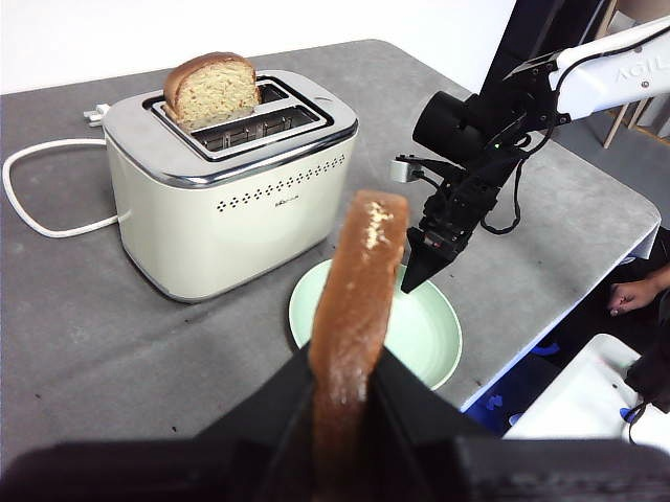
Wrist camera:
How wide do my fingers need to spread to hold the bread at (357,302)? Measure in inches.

0.6in

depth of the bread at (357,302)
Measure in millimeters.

103mm

